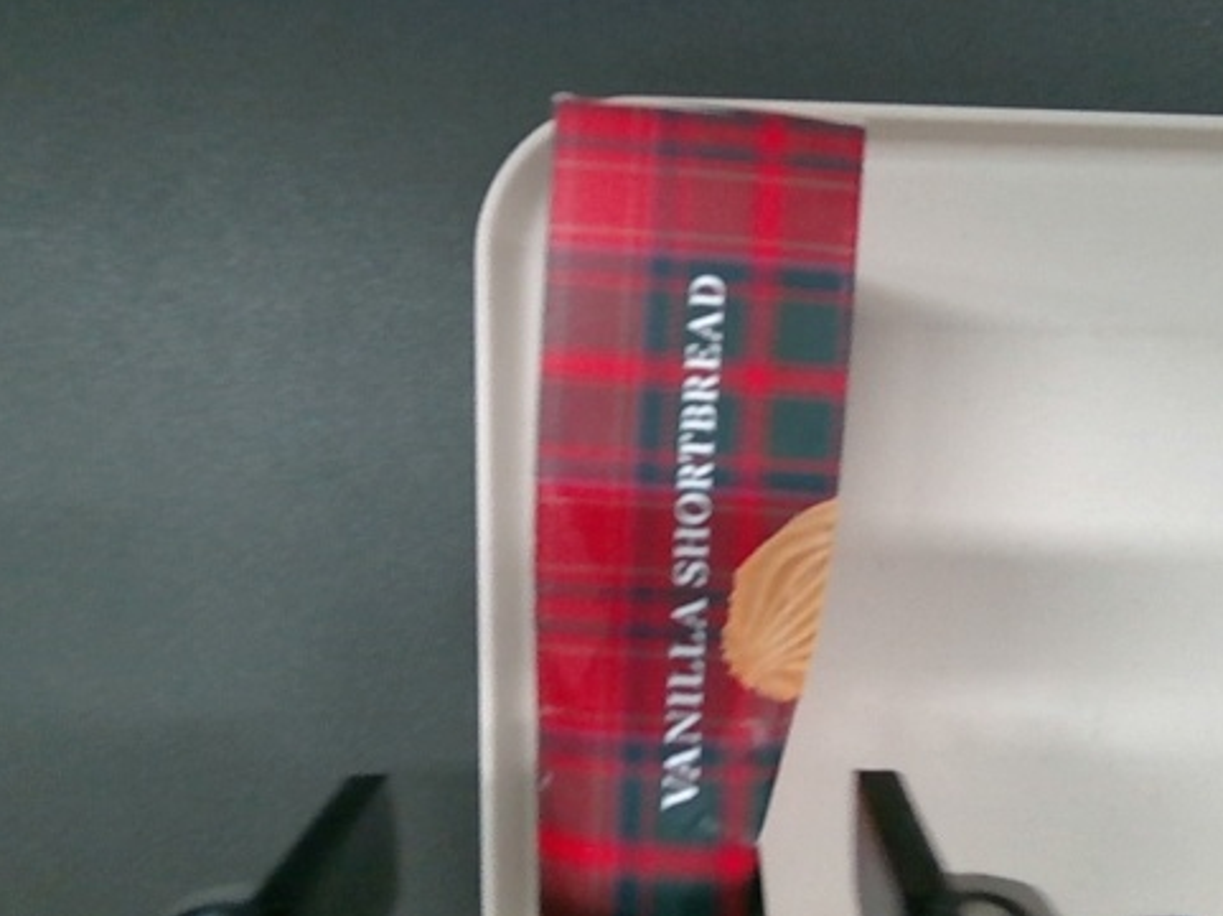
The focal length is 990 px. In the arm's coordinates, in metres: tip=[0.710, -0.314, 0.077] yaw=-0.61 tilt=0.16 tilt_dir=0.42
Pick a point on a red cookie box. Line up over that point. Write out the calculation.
Red cookie box: at (687, 571)
Going straight down, the gripper lands at: (615, 795)
Gap right in the picture ≈ 0.009 m
Gap up in the picture ≈ 0.041 m
Picture right, in the arm's axes = (cos(yaw), sin(yaw)) = (cos(-0.61), sin(-0.61)) = (0.820, -0.573)
Picture up, in the arm's axes = (-sin(yaw), cos(yaw)) = (0.573, 0.820)
Move = gap right × picture right + gap up × picture up = 0.009 × (0.820, -0.573) + 0.041 × (0.573, 0.820) = (0.031, 0.028) m
Target = tip + move = (0.710, -0.314) + (0.031, 0.028) = (0.741, -0.286) m
Length of the move = √(0.031² + 0.028²) = 0.042 m
Lined up already (within 0.02 m)? 0.042 ≥ 0.02, so no
